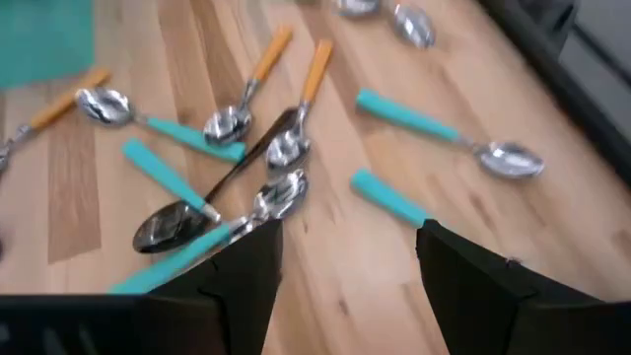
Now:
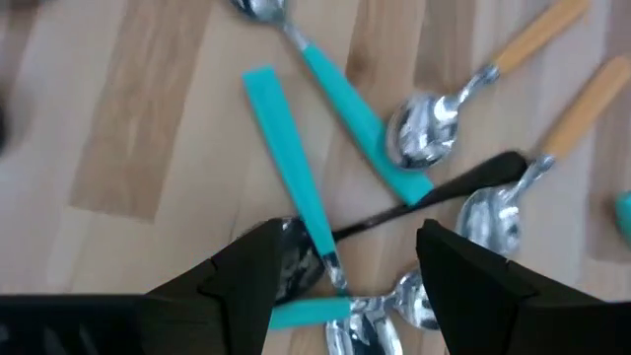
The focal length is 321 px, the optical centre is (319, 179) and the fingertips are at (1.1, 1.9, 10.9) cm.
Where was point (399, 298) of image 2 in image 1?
[262, 210]
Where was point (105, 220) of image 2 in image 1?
[72, 261]
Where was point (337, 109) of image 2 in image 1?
[181, 140]
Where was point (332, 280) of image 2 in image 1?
[214, 221]
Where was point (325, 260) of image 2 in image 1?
[203, 211]
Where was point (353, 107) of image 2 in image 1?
[187, 134]
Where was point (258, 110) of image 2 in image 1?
[137, 162]
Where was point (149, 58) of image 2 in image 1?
[69, 170]
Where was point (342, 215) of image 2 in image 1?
[207, 187]
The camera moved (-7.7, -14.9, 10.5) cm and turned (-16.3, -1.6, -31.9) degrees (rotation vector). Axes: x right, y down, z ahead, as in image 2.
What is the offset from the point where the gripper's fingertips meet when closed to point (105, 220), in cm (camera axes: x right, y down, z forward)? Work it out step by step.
Match in image 1: (72, 261)
Lens distortion: small
Without the rotation = (72, 261) rotated by (16.3, 1.6, 31.9) degrees = (98, 32)
Shift in y = 32 - 220 = -188 px
Pixels from centre = 32 - 179 = -147 px
Depth = (focal length * move down - pixels from centre * move ahead) / shift = (321 * (-14.9) - (-147) * 10.5) / (-188) = (-4782.9 - (-1543.5)) / (-188) = -3239.4 / (-188) = 17.2 cm
Right of the camera = (x - centre x) * depth / focal length = (105 - 319) * 17.2 / 321 = -11.5 cm
Down from the camera = (y - centre y) * depth / focal length = (220 - 179) * 17.2 / 321 = 2.2 cm
From the fingertips = (right, down, depth) - fingertips = (-11.5, 2.2, 17.2) - (1.1, 1.9, 10.9) = (-12.6, 0.3, 6.3) cm
Between the fingers? no
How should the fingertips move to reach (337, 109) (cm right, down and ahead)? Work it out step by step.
Match in image 1: (181, 140)
Lens distortion: small
Without the rotation = (181, 140) rotated by (16.3, 1.6, 31.9) degrees = (248, -28)
Shift in y = -28 - 109 = -137 px
Pixels from centre = -28 - 179 = -207 px
Depth = (focal length * move down - pixels from centre * move ahead) / shift = (321 * (-14.9) - (-207) * 10.5) / (-137) = (-4782.9 - (-2173.5)) / (-137) = -2609.4 / (-137) = 19.0 cm
Right of the camera = (x - centre x) * depth / focal length = (337 - 319) * 19.0 / 321 = 1.1 cm
Down from the camera = (y - centre y) * depth / focal length = (109 - 179) * 19.0 / 321 = -4.1 cm
From the fingertips = (right, down, depth) - fingertips = (1.1, -4.1, 19.0) - (1.1, 1.9, 10.9) = (0.0, -6.0, 8.1) cm
Between the fingers? no
